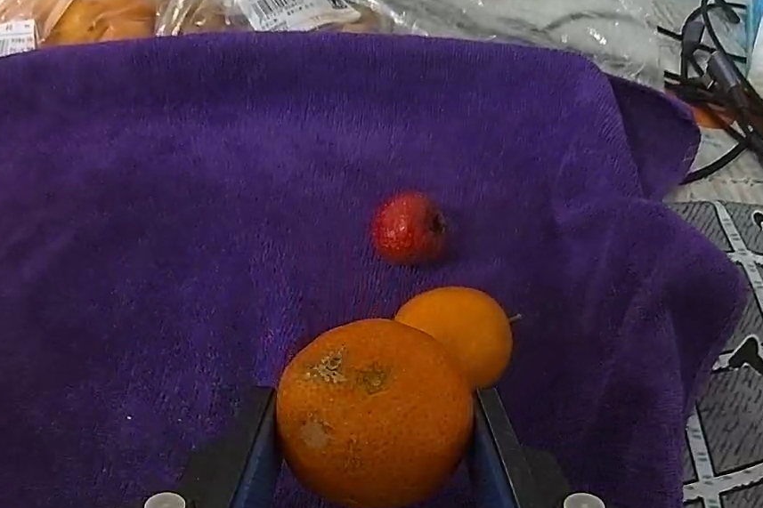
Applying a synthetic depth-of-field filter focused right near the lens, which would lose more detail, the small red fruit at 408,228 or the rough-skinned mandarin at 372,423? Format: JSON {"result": "the small red fruit"}
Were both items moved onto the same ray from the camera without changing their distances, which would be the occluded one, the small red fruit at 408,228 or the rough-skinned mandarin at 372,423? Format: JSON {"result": "the small red fruit"}
